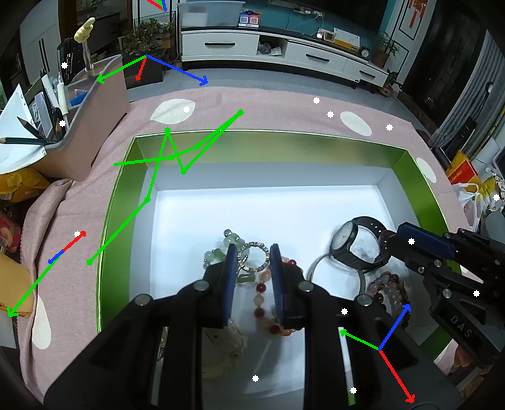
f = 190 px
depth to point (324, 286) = 15.1 cm
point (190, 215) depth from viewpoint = 17.2 cm
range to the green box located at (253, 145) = 14.7 cm
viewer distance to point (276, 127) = 26.1 cm
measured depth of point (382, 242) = 13.7 cm
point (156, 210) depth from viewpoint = 16.8 cm
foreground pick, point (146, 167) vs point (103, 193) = Point (146, 167)
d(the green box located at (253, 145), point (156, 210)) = 10.8 cm
